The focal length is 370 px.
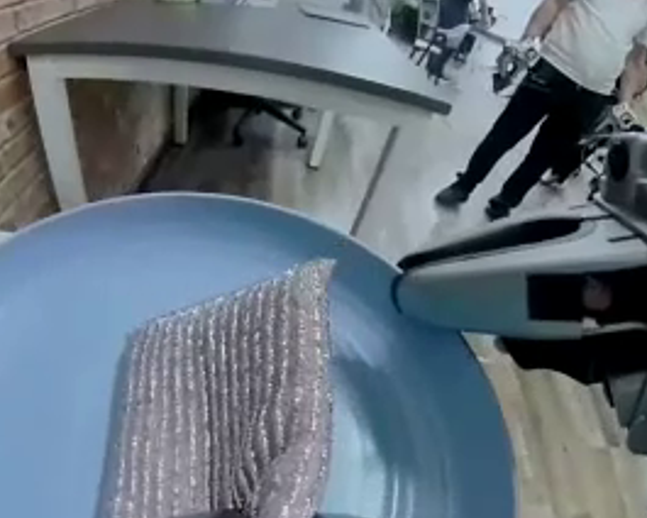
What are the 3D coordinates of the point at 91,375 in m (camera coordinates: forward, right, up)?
(0.142, -0.106, -0.051)

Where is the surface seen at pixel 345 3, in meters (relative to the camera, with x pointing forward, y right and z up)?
(2.690, 0.214, 1.978)

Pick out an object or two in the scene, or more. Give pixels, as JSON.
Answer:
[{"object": "scrubber", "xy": [213, 401]}]

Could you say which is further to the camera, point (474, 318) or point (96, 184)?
point (96, 184)

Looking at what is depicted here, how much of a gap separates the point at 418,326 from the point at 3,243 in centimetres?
20.9

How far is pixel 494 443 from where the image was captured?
0.470 feet

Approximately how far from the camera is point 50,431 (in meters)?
0.119

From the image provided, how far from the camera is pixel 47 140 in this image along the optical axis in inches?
27.44

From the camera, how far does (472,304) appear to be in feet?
0.508

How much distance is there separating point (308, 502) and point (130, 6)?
1.263 metres

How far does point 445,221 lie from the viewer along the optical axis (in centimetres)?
209.2

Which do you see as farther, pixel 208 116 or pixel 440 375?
pixel 208 116

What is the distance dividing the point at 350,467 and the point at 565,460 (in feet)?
4.990

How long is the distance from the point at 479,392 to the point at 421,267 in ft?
0.212

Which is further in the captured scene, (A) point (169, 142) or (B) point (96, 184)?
(A) point (169, 142)

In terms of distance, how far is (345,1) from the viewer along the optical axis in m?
2.708

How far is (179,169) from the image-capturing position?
1.767 metres

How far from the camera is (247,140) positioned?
2.151 meters
